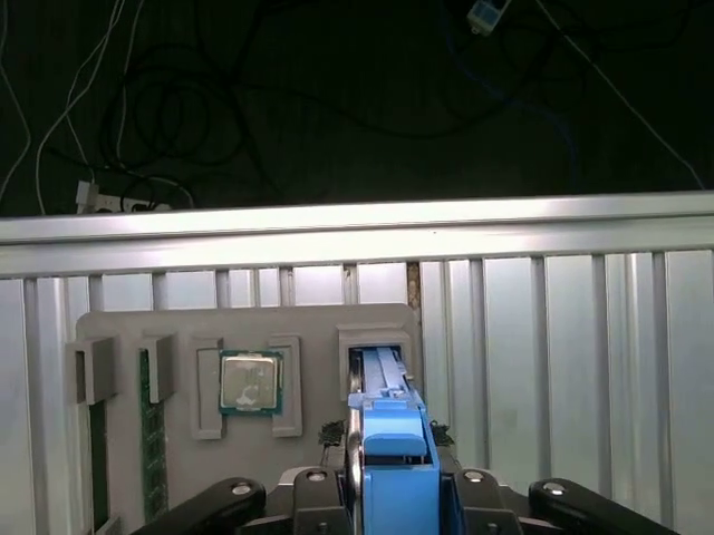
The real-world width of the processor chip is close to 3 cm.
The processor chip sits 25 cm from the camera.
